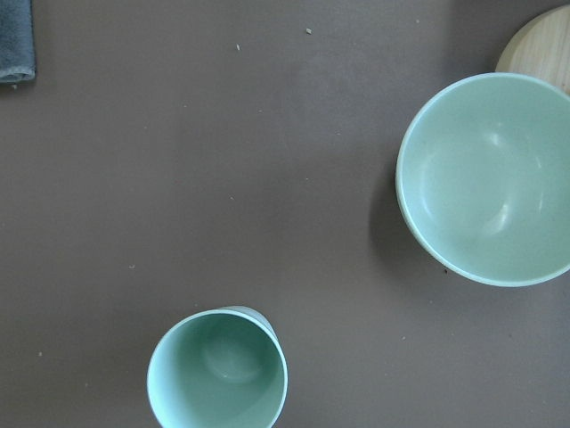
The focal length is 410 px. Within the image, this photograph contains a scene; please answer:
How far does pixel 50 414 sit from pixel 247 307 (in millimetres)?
167

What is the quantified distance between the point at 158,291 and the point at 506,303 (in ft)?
0.854

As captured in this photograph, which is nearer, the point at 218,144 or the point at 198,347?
the point at 198,347

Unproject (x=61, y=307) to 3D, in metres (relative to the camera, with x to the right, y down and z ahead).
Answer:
(-0.170, 0.072, 0.312)

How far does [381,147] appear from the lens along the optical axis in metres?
0.316

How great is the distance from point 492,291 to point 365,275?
0.095m

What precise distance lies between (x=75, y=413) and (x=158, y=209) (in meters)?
0.164

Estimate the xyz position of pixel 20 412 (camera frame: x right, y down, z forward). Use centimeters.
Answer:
(-19.9, 14.9, 30.6)

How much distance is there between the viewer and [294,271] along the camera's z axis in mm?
310

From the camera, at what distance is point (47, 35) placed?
328mm

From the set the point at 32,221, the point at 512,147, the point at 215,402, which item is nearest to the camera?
the point at 215,402

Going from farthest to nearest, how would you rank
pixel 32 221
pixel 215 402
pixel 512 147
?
pixel 32 221, pixel 512 147, pixel 215 402

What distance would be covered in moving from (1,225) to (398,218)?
12.02 inches

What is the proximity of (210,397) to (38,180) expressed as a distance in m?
0.210

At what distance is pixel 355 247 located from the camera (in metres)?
0.311

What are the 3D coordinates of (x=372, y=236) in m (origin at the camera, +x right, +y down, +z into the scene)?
(0.065, 0.018, 0.311)

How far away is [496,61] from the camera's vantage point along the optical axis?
319 mm

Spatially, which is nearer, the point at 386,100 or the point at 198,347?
the point at 198,347

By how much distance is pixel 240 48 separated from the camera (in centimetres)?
32.4

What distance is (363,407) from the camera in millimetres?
301

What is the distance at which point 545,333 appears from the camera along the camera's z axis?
0.993 ft

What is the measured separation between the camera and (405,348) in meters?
0.304

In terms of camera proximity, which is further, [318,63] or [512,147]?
[318,63]
